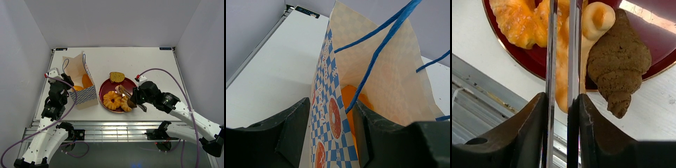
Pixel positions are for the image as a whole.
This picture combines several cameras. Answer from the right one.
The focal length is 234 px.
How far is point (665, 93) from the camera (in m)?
0.283
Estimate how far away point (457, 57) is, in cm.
37.4
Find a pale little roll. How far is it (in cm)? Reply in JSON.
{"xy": [596, 18], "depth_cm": 22.0}
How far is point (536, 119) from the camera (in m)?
0.109
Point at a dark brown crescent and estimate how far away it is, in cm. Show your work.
Location: (619, 66)
Opposite edges: (591, 48), (642, 75)
Apparent span = √((642 - 591)² + (75 - 48)²) = 58 px
Real span ≈ 6.1 cm
Depth = focal length · real span / apparent span = 234 · 6.1 / 58 = 24.6 cm
